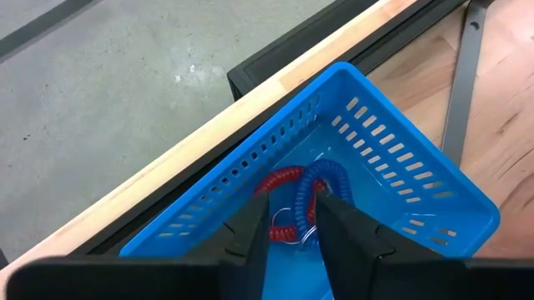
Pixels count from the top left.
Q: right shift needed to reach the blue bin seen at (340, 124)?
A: yep
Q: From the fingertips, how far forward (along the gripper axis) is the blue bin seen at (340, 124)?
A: I'd say 7.8 cm.
